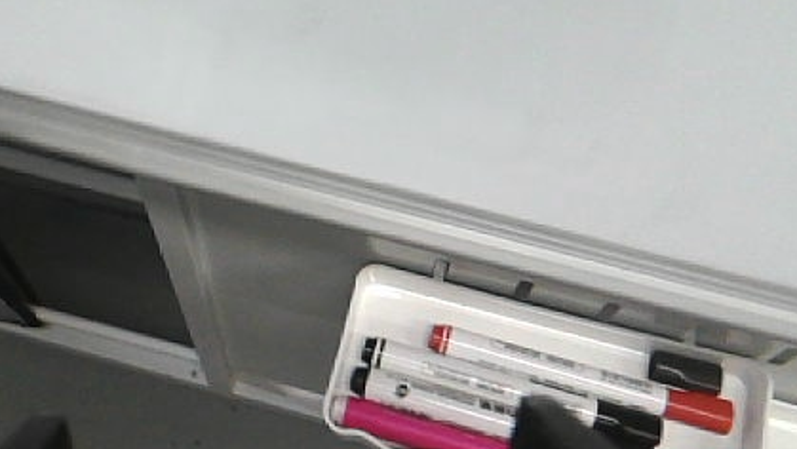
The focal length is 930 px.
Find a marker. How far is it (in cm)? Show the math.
Position in the image: (700, 409)
Edge pixels: (430, 336), (733, 419)
Span in pixels = √((733 - 430)² + (419 - 336)²) = 314 px
Actual span ≈ 14.5 cm
Depth = focal length · actual span / span in pixels = 930 · 14.5 / 314 = 42.9 cm
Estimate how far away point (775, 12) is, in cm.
26.5
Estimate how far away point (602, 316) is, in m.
0.452
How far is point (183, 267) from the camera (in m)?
0.516
